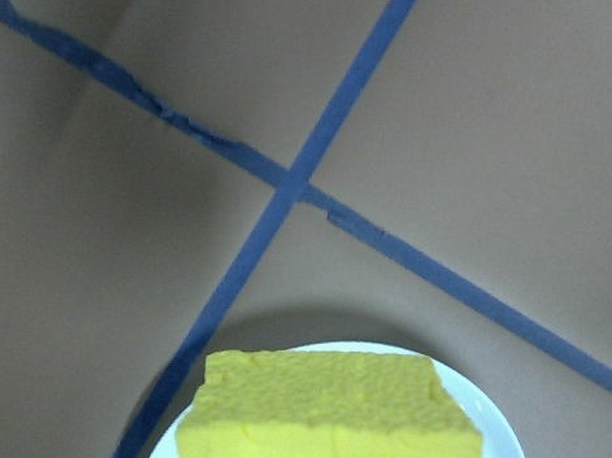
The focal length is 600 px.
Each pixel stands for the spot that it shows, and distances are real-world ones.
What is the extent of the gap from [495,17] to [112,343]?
0.713 ft

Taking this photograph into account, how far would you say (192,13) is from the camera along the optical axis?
0.245 m

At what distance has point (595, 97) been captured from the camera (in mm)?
277

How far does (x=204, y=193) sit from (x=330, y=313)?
0.078m

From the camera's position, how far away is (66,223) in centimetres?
24.9

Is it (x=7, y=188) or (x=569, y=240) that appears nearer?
(x=7, y=188)

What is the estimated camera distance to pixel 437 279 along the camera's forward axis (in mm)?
278

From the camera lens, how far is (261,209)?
261 mm

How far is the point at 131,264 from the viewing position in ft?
0.838

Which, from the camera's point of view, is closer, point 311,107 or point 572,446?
point 311,107

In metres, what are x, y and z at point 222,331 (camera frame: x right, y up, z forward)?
(-0.037, -0.046, 0.266)

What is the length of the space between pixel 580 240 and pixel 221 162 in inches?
6.68

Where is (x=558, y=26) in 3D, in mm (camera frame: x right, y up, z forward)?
(109, 88, 269)

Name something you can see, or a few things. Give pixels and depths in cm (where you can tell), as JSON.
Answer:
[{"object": "pale blue plate", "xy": [499, 454], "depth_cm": 28.3}, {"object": "yellow block", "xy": [330, 441]}]

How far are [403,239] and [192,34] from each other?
126 mm

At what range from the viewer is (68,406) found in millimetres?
260

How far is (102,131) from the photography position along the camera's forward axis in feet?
0.808
